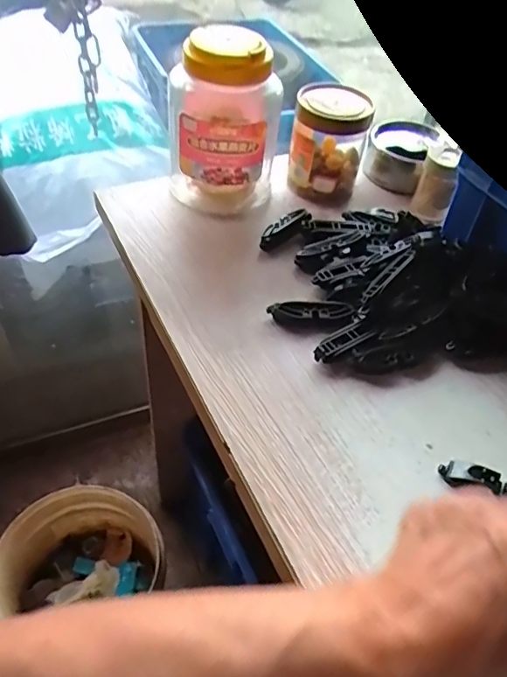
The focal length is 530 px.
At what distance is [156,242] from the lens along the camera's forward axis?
56.2cm

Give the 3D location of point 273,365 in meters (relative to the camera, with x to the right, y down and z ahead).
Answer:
(0.017, 0.023, 0.456)

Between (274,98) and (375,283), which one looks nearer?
(375,283)

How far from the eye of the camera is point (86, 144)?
1.110 meters

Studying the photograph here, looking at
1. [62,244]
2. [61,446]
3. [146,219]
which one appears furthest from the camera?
[61,446]

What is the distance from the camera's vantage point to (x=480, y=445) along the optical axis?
42.2 cm

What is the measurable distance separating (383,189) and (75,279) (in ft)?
2.340

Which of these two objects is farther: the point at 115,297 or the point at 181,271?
the point at 115,297

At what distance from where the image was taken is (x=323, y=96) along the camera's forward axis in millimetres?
570

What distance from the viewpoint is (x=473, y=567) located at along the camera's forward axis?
0.907 ft

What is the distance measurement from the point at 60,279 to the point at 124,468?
1.435 ft

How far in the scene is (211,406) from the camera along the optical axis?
42.4cm

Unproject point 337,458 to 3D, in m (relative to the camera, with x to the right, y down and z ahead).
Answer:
(0.065, 0.092, 0.402)

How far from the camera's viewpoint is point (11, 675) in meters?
0.248

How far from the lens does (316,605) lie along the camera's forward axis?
28.5 cm

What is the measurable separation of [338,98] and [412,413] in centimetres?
35.4

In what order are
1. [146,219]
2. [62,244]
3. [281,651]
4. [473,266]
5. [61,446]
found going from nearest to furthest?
[281,651], [473,266], [146,219], [62,244], [61,446]

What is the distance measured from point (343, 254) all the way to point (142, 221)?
0.737 feet

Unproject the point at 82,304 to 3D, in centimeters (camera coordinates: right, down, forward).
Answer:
(-38.4, -7.6, 117.9)

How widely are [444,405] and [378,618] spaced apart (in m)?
0.217

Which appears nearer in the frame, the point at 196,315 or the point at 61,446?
the point at 196,315

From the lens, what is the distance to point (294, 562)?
0.349 m

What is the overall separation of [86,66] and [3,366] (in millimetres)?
609
